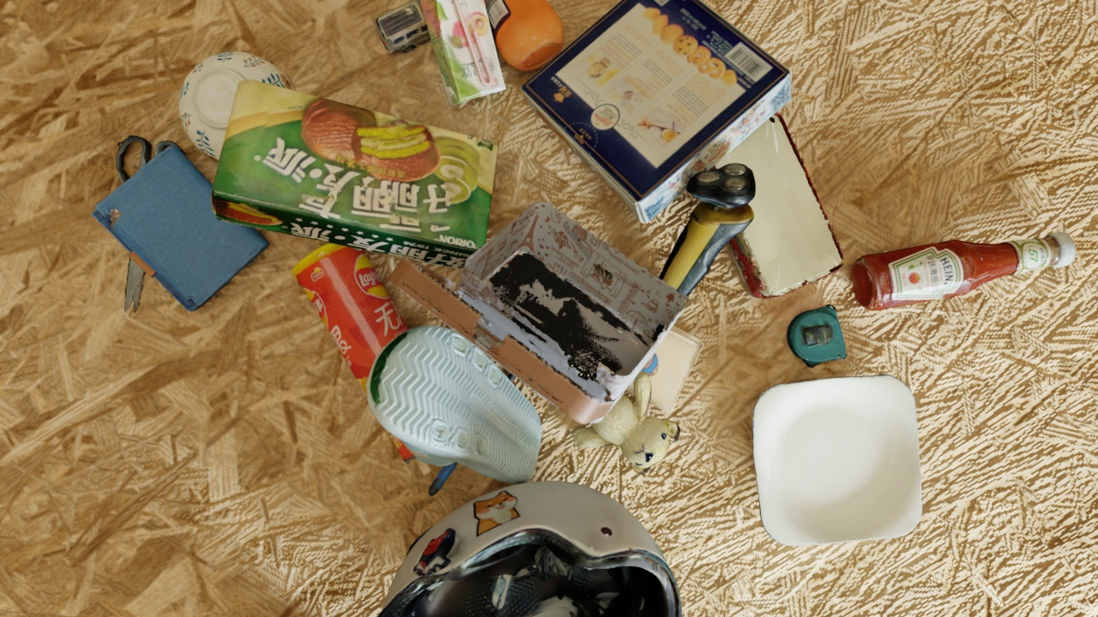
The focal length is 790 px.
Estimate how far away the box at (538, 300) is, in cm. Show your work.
Edge pixels: (401, 260), (606, 414)
Actual size across the line of sight ≈ 21.6 cm
Size in pixels = √((606 − 401)² + (414 − 260)²) = 256 px
Distance from the camera = focal length × actual size / size in pixels = 790 × 21.6 / 256 = 66.7 cm
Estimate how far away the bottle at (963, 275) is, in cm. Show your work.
Edge pixels: (853, 286), (1075, 247)
Actual size across the line of sight ≈ 22.1 cm
Size in pixels = √((1075 − 853)² + (286 − 247)²) = 225 px
Distance from the camera = focal length × actual size / size in pixels = 790 × 22.1 / 225 = 77.6 cm
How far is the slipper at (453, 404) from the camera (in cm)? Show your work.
Edge pixels: (385, 346), (530, 479)
Actual size across the line of sight ≈ 17.5 cm
Size in pixels = √((530 − 385)² + (479 − 346)²) = 197 px
Distance from the camera = focal length × actual size / size in pixels = 790 × 17.5 / 197 = 70.2 cm
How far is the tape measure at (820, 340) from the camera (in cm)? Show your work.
Edge pixels: (806, 310), (821, 363)
Actual size across the line of sight ≈ 5.4 cm
Size in pixels = √((821 − 806)² + (363 − 310)²) = 55 px
Distance from the camera = focal length × actual size / size in pixels = 790 × 5.4 / 55 = 77.6 cm
